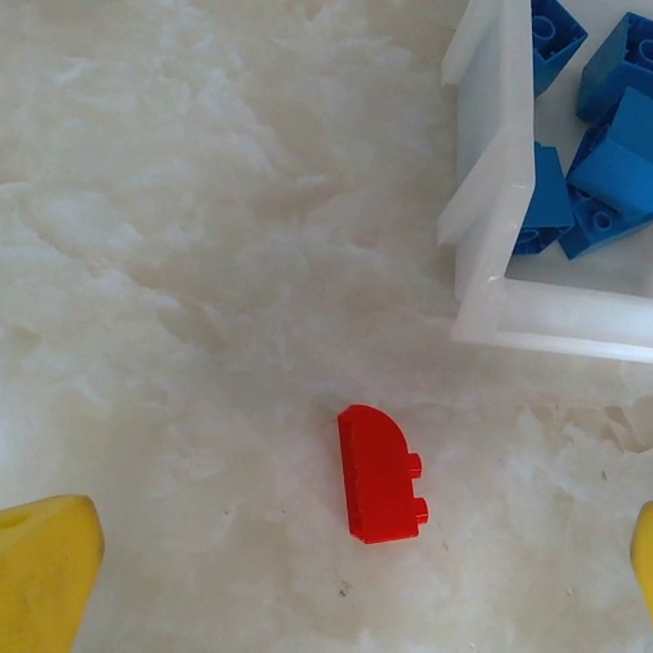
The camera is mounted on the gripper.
### where's the blue brick at (641, 55) from the tool tip, lateral vertical and depth
No need to be exact. Don't use digits.
Right thirteen centimetres, up eight centimetres and forward twenty-one centimetres.

### How far must the end effector move forward until its tips are level with the red lego at (385, 510)? No need to be exact. Don't use digits.
Seven centimetres.

